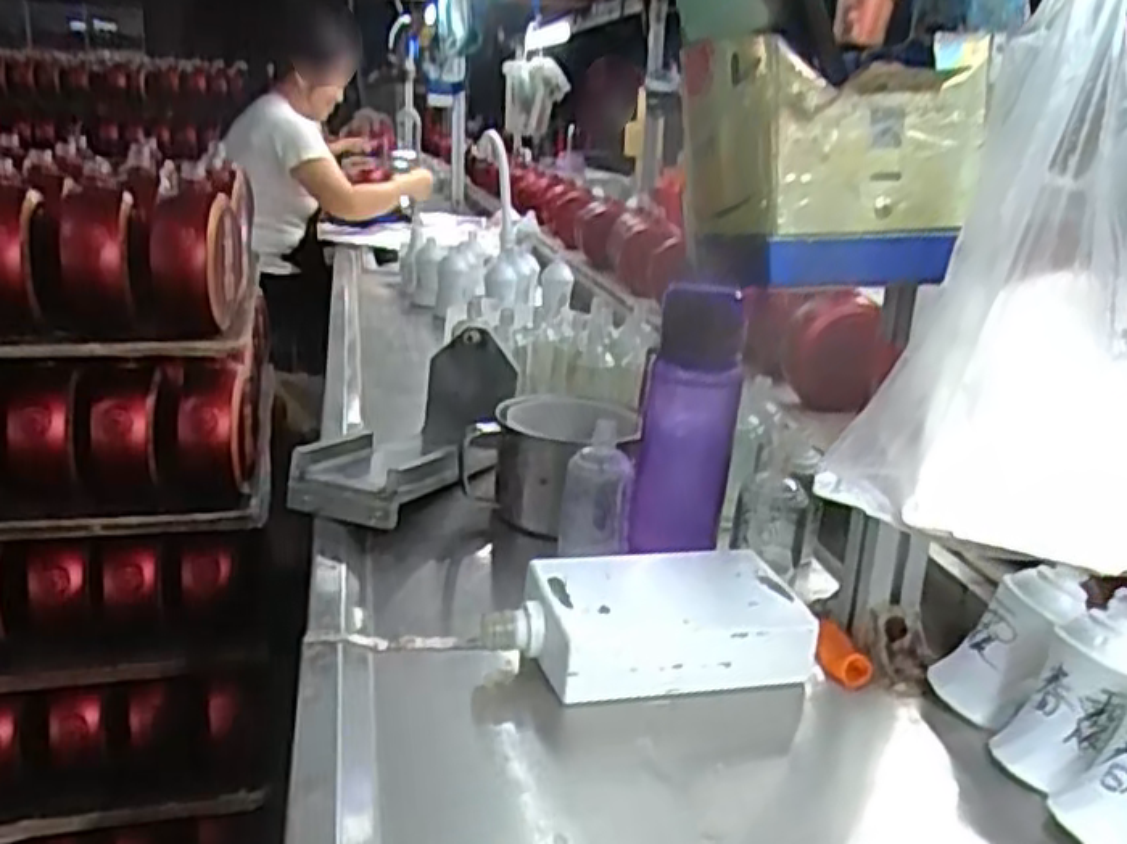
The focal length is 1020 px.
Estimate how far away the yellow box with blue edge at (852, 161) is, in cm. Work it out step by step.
Edges: (685, 159), (979, 159)
Physical size ≈ 17.7 cm
Size in pixels = 979 − 685 = 294 px
Distance from the camera = focal length × physical size / size in pixels = 1020 × 17.7 / 294 = 61.4 cm
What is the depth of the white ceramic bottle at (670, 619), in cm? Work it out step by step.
Edges: (481, 638), (818, 621)
Physical size ≈ 22.5 cm
Size in pixels = √((818 − 481)² + (638 − 621)²) = 337 px
Distance from the camera = focal length × physical size / size in pixels = 1020 × 22.5 / 337 = 68.1 cm
